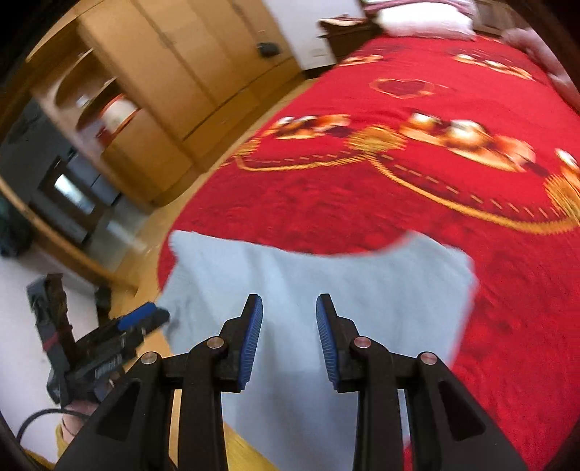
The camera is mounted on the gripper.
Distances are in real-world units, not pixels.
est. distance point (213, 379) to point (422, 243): 17.7 cm
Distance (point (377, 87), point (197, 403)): 55.9 cm
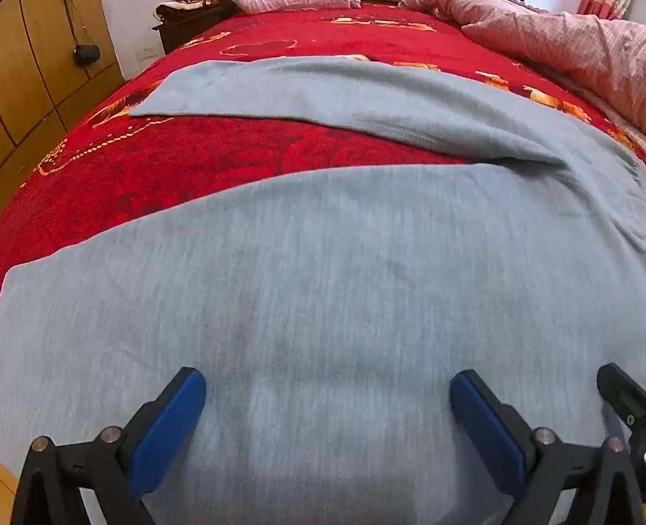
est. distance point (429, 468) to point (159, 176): 20.7 cm
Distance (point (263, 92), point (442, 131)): 16.6 cm
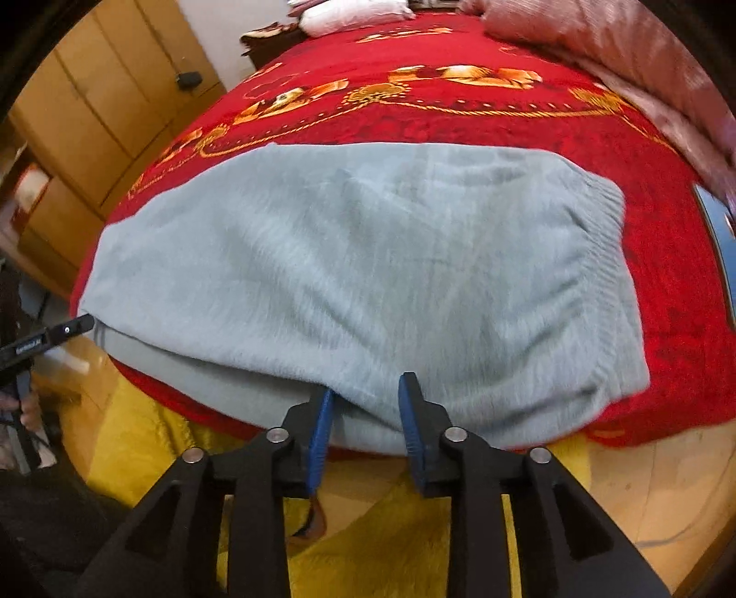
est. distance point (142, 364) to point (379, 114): 31.5 cm
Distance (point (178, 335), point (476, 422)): 19.5 cm
